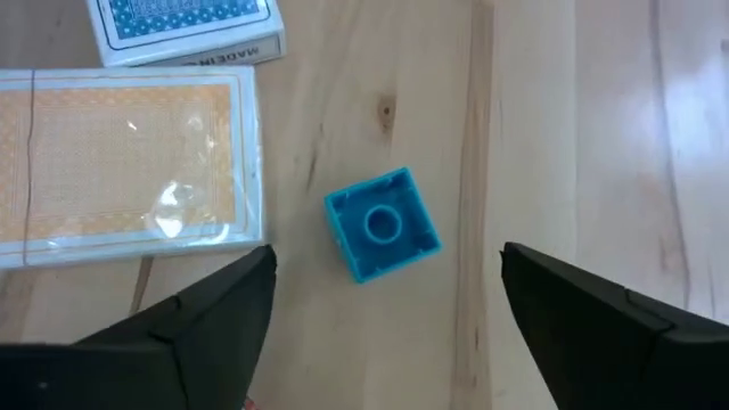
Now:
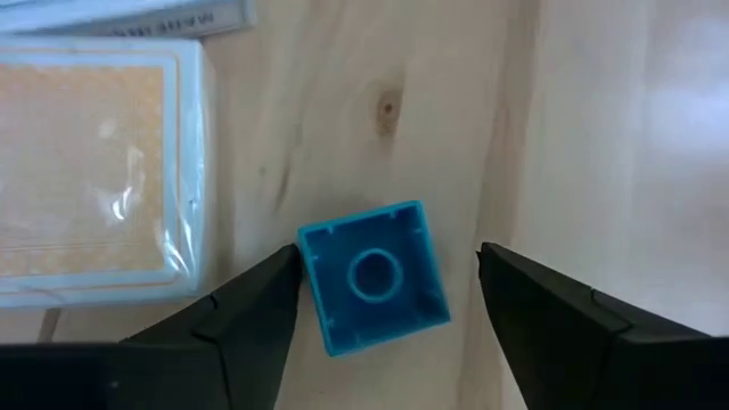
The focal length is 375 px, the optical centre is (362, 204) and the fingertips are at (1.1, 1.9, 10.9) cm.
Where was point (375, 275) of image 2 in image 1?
[383, 224]
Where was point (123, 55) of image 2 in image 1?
[202, 77]
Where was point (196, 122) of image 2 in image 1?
[254, 120]
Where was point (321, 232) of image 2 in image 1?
[341, 197]
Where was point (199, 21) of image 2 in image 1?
[248, 53]
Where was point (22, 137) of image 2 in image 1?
[132, 135]
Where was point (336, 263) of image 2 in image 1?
[354, 218]
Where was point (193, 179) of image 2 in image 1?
[253, 159]
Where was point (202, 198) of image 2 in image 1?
[260, 172]
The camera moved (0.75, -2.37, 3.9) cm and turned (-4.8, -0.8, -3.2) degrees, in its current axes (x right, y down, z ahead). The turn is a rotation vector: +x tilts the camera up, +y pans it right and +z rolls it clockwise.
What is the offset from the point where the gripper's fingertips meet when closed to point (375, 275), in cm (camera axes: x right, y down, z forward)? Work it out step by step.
Same point in image 1: (383, 224)
Lens distortion: small
With the camera's turn undone = (383, 224) rotated by (4.8, 0.8, 3.2) degrees = (388, 194)
Shift in y = 194 − 275 = -81 px
Pixels from centre = 194 − 204 = -10 px
Depth = (focal length × move down − pixels from centre × move ahead) ÷ shift = (375 × (-2.37) − (-10) × 3.9) ÷ (-81) = (-888.75 − (-39)) ÷ (-81) = -849.75 ÷ (-81) = 10.5 cm
Right of the camera = (x − centre x) × depth ÷ focal length = (375 − 362) × 10.5 ÷ 375 = 0.4 cm
Down from the camera = (y − centre y) × depth ÷ focal length = (275 − 204) × 10.5 ÷ 375 = 2.0 cm
From the fingertips = (right, down, depth) − fingertips = (0.4, 2.0, 10.5) − (1.1, 1.9, 10.9) = (-0.7, 0.1, -0.4) cm
Between the fingers? yes
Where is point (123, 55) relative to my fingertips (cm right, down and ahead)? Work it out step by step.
Same point in image 1: (202, 77)
Lens distortion: small
With the camera's turn undone = (202, 77) rotated by (4.8, 0.8, 3.2) degrees = (211, 33)
Shift in x = 211 − 123 = 88 px
Pixels from centre = 211 − 362 = -151 px
Depth = (focal length × move right − pixels from centre × move ahead) ÷ shift = (375 × 0.75 − (-151) × 3.9) ÷ 88 = (281.25 − (-588.9)) ÷ 88 = 870.15 ÷ 88 = 9.9 cm
Right of the camera = (x − centre x) × depth ÷ focal length = (123 − 362) × 9.9 ÷ 375 = -6.3 cm
Down from the camera = (y − centre y) × depth ÷ focal length = (55 − 204) × 9.9 ÷ 375 = -3.9 cm
From the fingertips = (right, down, depth) − fingertips = (-6.3, -3.9, 9.9) − (1.1, 1.9, 10.9) = (-7.4, -5.8, -1.0) cm
Between the fingers? no
